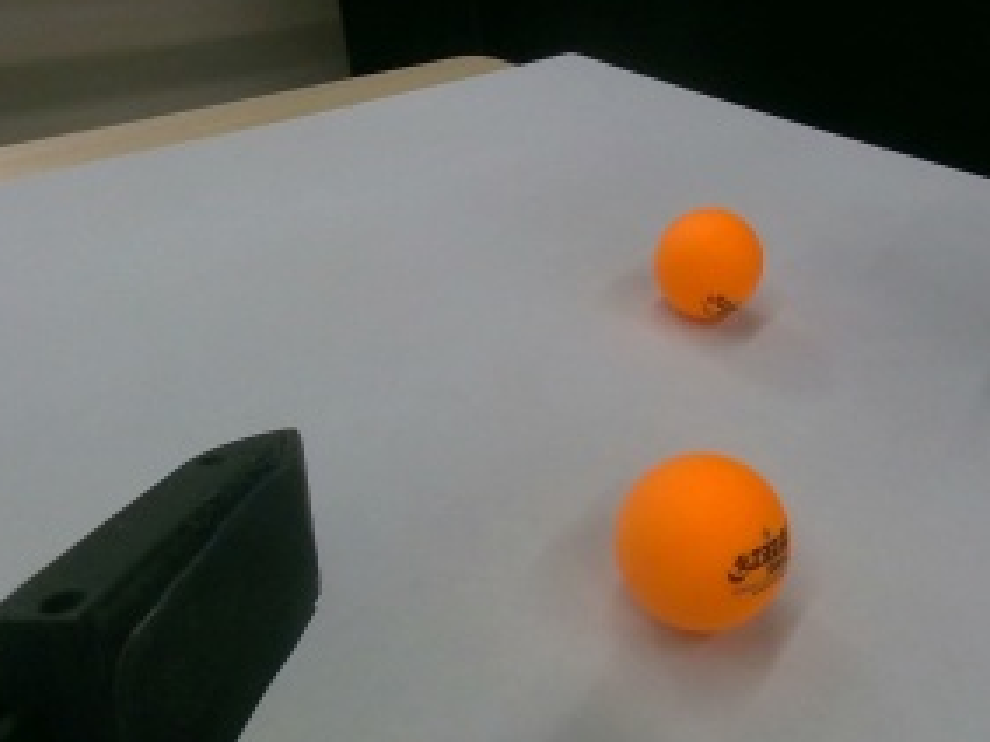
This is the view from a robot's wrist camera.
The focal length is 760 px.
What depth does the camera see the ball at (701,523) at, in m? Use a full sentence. From the viewpoint of this photo, the ball at (701,523) is 0.157 m away.
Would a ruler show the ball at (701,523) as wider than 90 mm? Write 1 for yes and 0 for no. 0
